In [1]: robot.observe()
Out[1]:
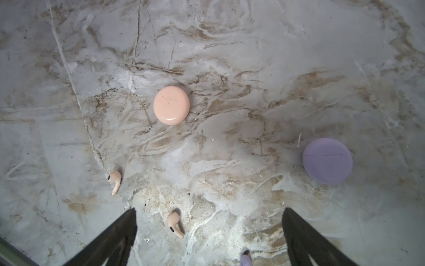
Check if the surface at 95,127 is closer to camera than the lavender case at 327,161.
no
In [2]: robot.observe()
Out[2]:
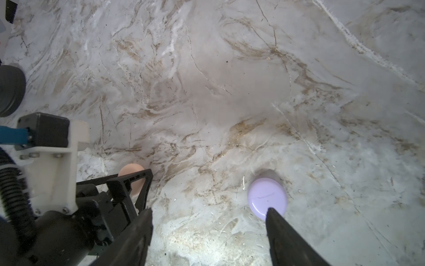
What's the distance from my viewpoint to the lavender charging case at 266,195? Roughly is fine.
8 inches.
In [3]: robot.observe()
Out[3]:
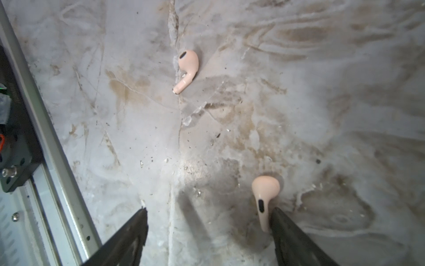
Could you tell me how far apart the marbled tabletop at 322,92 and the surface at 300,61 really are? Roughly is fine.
~1 inch
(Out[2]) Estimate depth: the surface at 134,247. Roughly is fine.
Its depth is about 3 inches.
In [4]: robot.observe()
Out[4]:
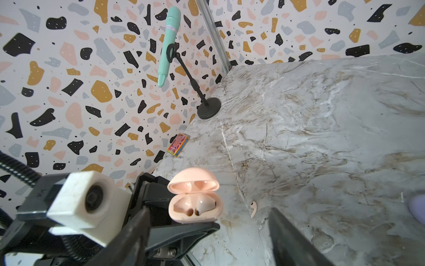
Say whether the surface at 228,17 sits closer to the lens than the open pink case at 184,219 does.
no
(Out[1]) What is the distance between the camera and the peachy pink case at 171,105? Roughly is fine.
8 inches, roughly.
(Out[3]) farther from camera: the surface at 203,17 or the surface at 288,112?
The surface at 203,17 is farther.
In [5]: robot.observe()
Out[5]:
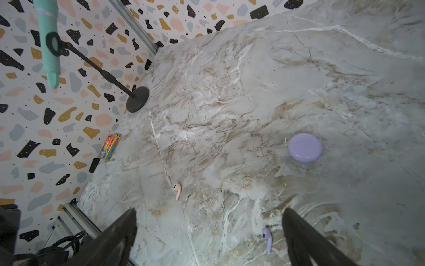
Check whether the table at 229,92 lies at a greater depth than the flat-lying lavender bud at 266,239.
yes
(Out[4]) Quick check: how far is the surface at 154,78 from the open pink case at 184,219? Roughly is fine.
roughly 23 inches
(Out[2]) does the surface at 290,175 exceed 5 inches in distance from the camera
yes
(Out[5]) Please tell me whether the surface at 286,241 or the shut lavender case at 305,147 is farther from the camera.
Probably the shut lavender case at 305,147.
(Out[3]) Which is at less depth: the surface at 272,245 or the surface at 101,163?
The surface at 272,245 is closest.
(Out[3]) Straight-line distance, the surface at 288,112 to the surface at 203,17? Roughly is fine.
4 inches
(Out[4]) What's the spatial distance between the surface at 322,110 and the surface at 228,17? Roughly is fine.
Roughly 21 inches.
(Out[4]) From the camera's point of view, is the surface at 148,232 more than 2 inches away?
yes
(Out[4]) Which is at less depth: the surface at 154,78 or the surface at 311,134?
I'd say the surface at 311,134.
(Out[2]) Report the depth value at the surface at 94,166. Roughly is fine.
The surface at 94,166 sits about 11 inches away.
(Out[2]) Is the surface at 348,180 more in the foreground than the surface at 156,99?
yes
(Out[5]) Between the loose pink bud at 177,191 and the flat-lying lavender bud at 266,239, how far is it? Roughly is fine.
I'd say 8 inches.
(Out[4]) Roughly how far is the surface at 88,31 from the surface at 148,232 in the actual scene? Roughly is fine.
~23 inches
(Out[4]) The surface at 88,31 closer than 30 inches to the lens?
yes
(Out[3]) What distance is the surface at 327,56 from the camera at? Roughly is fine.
About 4 inches from the camera.
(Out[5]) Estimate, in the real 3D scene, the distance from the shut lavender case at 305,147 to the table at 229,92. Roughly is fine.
Somewhere around 9 inches.
